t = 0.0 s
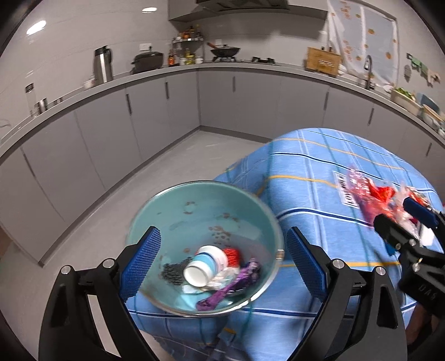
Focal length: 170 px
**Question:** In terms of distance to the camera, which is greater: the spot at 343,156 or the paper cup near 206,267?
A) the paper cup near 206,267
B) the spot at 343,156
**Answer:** B

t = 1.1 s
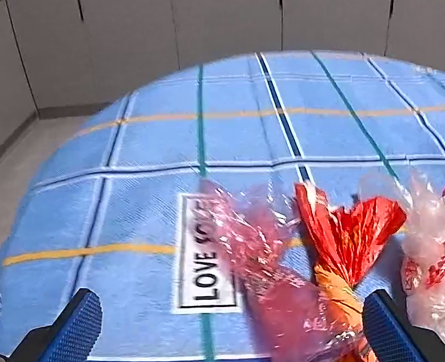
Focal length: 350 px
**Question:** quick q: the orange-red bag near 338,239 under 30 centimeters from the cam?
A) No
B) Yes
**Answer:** B

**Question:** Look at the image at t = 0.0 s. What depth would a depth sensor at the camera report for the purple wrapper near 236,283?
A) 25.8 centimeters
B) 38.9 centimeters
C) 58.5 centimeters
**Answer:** A

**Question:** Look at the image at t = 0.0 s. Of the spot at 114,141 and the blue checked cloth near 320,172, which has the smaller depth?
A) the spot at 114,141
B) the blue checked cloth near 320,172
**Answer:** B

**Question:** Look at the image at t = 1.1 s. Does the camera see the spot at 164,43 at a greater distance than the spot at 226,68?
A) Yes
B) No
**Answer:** A

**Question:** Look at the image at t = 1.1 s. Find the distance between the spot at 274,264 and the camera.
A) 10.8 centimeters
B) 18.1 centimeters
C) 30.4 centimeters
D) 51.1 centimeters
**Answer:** B

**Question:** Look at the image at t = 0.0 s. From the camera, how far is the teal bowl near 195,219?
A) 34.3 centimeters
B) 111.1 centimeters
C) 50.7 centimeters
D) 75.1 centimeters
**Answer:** A

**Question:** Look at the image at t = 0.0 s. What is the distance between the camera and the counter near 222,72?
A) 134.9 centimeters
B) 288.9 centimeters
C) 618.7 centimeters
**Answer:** A

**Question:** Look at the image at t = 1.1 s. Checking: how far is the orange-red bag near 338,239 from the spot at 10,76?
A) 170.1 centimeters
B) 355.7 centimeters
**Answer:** A

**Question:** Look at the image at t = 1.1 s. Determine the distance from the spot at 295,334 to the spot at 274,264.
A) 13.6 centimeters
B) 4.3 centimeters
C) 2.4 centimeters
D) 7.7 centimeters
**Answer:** B

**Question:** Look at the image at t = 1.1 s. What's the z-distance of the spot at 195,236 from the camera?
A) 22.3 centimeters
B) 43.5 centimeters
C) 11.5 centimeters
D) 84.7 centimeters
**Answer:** A

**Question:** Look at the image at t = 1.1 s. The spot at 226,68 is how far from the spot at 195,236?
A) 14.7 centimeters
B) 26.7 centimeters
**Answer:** B

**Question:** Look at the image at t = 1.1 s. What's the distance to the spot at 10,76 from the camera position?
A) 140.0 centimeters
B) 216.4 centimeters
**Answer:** A

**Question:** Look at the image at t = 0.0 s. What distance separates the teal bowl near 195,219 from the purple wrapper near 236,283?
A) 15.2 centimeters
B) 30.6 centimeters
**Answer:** A

